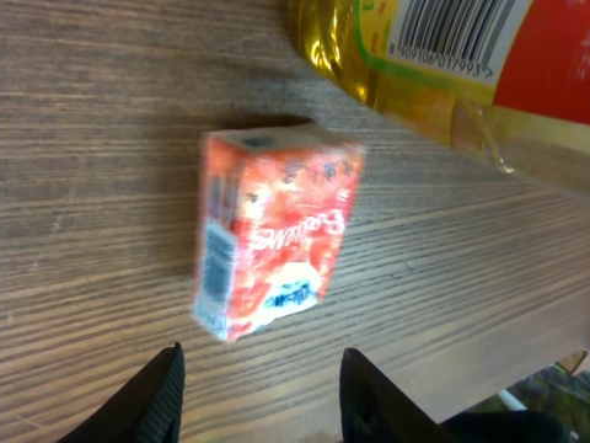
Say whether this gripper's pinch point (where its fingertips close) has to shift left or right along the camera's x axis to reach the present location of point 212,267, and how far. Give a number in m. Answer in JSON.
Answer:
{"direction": "left", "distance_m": 0.018}

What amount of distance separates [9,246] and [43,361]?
5.5 centimetres

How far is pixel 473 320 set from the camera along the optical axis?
0.332 m

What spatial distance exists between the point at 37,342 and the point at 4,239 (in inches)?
1.86

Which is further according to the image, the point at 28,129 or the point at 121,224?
the point at 121,224

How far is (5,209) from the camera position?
113 mm

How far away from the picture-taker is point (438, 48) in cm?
8.9

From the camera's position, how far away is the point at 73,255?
0.132m

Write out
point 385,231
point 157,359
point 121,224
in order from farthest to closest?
point 385,231 > point 121,224 > point 157,359

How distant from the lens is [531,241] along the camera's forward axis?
30.9 cm

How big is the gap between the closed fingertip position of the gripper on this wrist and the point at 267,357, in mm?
131

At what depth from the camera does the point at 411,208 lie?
214mm

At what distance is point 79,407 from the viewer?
0.555 feet

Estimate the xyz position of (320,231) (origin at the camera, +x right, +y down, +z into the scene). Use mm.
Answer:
(8, 3, 130)

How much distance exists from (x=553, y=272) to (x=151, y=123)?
0.368 meters

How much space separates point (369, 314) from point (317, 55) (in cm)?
16.6

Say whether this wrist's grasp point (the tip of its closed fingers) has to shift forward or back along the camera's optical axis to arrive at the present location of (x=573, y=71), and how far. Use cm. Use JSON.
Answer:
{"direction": "back", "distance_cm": 2.6}

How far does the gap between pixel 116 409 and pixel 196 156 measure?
0.092 meters

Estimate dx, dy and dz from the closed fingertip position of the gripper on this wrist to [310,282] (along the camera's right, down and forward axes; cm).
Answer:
(1.3, -1.4, 4.4)

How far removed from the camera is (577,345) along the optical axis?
53.8cm

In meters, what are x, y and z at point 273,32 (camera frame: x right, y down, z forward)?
(-0.007, -0.061, 0.129)

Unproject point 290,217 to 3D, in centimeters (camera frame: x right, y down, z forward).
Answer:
(-0.2, -0.1, 12.0)

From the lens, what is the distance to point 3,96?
9.9 cm

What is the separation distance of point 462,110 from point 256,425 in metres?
0.231

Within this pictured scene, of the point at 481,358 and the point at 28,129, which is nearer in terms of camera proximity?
the point at 28,129

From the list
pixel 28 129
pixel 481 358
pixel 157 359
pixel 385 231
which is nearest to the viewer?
pixel 157 359

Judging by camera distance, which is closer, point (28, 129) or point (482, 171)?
point (28, 129)
